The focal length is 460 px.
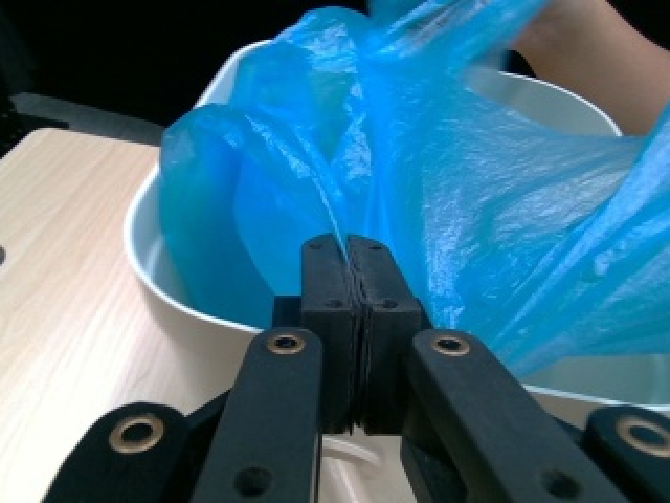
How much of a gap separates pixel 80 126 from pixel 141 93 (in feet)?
0.944

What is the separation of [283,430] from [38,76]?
73.37 inches

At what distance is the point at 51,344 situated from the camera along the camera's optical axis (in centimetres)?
40.7

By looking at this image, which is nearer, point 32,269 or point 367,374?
point 367,374

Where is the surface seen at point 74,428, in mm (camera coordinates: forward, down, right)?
(361, 147, -217)

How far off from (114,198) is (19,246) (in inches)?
4.68

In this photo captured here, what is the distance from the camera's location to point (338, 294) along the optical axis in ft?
0.286

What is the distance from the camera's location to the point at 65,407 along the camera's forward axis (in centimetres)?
37.1

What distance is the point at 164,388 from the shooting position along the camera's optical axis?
0.396 m

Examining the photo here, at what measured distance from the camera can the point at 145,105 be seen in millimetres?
1471

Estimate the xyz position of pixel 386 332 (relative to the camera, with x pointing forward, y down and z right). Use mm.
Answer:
(83, 15, 9)

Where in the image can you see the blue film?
(488, 179)

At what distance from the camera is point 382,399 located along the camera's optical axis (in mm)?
86

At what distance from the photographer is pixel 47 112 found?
157.8 cm

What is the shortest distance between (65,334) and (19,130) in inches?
57.75

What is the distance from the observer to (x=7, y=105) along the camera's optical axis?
4.704 feet

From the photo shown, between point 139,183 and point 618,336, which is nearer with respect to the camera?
point 618,336

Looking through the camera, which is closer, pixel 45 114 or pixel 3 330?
pixel 3 330
